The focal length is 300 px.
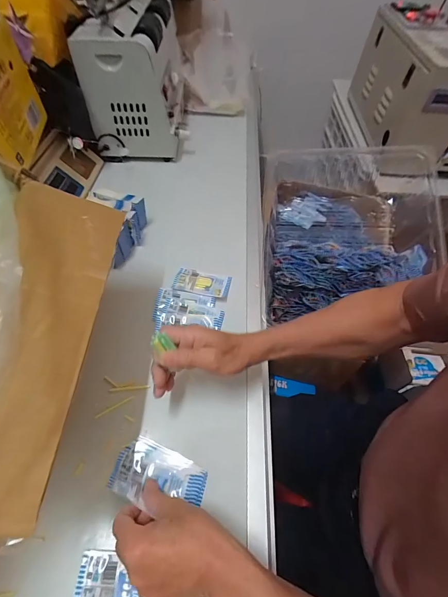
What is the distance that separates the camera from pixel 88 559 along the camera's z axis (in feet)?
1.022

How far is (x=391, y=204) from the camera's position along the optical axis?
80.8 centimetres

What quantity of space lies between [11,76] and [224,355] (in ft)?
1.985

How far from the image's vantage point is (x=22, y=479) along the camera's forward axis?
0.700 ft

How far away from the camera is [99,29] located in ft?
2.145

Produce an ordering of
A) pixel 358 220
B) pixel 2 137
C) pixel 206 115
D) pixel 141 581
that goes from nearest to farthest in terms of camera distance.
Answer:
pixel 141 581
pixel 2 137
pixel 358 220
pixel 206 115

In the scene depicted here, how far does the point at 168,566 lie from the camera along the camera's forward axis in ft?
0.840

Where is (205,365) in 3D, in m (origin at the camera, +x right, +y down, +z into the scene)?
(-0.024, 0.083, 0.354)

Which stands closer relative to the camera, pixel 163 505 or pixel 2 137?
pixel 163 505

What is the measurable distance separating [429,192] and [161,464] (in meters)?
1.002

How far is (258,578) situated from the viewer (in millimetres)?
253

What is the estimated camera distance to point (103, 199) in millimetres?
595

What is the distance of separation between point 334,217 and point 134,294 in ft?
1.821

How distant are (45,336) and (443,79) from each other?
988 millimetres

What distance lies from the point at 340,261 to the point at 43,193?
1.843ft

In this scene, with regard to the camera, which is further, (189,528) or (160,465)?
(160,465)

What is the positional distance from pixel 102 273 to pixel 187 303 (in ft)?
0.640

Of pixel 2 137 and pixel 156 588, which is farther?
pixel 2 137

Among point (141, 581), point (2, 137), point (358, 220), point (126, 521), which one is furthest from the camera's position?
point (358, 220)

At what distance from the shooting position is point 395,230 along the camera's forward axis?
0.770m

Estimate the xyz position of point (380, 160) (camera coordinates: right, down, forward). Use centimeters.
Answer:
(36.2, -31.9, 73.7)

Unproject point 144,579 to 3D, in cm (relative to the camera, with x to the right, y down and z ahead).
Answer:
(-7.2, 25.4, 25.3)

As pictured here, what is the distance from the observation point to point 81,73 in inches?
25.24
